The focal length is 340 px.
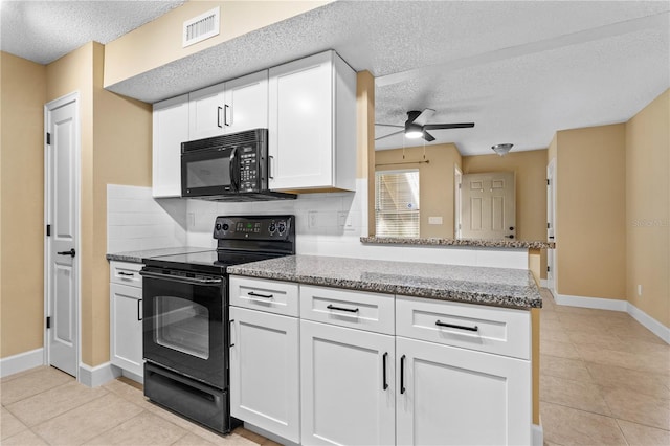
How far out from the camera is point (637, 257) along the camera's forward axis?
3.98 m

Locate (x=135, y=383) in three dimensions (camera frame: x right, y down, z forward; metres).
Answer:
(-1.41, 1.14, 2.41)

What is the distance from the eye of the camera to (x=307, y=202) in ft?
7.98

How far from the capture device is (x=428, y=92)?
336 centimetres

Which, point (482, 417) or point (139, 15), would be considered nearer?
point (482, 417)

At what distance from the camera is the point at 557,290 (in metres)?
4.79

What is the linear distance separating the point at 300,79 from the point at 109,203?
1670mm

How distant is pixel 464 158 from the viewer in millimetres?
6531

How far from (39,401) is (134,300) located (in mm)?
822

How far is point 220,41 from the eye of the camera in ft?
6.13

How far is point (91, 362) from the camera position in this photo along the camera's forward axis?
237cm

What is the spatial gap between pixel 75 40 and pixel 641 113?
17.8ft

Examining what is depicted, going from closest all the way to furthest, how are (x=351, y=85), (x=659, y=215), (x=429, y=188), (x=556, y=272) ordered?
(x=351, y=85) → (x=659, y=215) → (x=556, y=272) → (x=429, y=188)

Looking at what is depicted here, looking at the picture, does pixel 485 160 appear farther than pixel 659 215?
Yes

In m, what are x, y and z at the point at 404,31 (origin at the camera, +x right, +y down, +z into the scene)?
(0.36, -0.99, 1.77)

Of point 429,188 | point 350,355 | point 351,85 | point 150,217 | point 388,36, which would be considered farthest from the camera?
point 429,188

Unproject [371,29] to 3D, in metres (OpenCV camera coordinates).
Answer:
(0.19, -0.99, 1.75)

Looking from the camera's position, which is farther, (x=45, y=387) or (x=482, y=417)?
(x=45, y=387)

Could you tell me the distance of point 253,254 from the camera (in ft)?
8.00

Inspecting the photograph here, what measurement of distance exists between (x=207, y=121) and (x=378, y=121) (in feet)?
8.15

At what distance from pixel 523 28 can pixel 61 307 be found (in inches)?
141

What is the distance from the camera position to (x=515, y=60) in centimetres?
264

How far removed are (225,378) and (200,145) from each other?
1545 millimetres
